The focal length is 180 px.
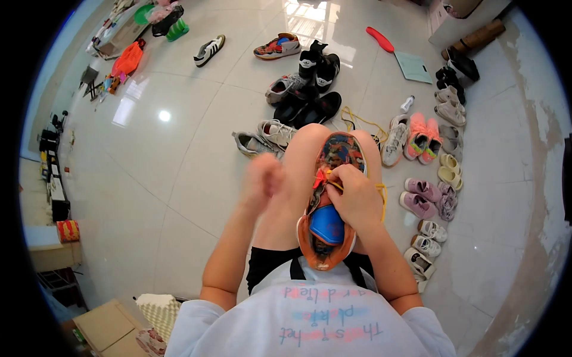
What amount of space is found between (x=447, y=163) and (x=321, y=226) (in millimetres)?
1050

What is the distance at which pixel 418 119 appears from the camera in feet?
2.798

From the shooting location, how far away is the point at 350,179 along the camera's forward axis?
29.5 cm

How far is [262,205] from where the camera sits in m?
0.329

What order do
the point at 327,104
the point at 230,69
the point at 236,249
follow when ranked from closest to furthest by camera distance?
the point at 236,249
the point at 327,104
the point at 230,69

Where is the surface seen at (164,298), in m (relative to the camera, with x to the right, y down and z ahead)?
(-0.710, 0.631, 0.611)

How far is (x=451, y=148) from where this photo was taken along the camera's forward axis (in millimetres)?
951

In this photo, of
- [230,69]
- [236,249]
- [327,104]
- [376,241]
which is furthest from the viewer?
[230,69]

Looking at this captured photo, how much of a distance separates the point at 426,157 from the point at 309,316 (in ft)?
3.304

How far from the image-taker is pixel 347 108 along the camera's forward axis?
3.027ft

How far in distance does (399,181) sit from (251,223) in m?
0.897

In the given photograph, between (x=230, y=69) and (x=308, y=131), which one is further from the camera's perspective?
(x=230, y=69)

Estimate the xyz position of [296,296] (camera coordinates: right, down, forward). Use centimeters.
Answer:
(-0.3, 18.3, 24.5)

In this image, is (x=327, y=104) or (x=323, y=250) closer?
(x=323, y=250)

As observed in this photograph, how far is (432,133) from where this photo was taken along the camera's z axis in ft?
2.674

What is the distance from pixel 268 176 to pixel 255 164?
0.032 metres

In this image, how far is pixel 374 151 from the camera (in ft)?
1.346

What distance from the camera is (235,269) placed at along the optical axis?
1.056 ft

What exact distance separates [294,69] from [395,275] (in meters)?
1.099

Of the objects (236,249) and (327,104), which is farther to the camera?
(327,104)

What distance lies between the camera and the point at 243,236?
318mm

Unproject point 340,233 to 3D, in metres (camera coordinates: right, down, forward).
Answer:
(0.080, 0.105, 0.337)

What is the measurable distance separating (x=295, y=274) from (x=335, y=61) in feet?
3.374
